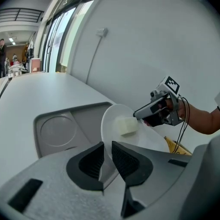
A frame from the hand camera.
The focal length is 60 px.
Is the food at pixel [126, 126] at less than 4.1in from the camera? No
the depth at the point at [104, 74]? 20.0in
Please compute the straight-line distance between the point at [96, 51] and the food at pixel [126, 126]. 26.3in
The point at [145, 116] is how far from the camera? 6.7in
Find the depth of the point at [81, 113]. 8.8in
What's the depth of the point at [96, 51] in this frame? 18.0in
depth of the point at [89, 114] 9.5in
